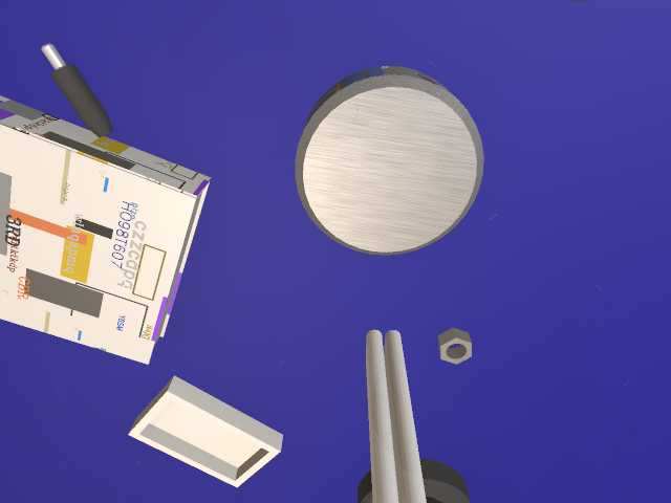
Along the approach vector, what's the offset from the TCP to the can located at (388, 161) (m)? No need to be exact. 0.10
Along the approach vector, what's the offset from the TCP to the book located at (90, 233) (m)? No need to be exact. 0.11
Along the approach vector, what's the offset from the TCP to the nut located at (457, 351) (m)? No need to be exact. 0.13
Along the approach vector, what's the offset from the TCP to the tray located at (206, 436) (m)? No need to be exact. 0.13
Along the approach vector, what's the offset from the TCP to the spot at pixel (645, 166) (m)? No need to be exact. 0.14
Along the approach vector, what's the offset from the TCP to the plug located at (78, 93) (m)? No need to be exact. 0.13
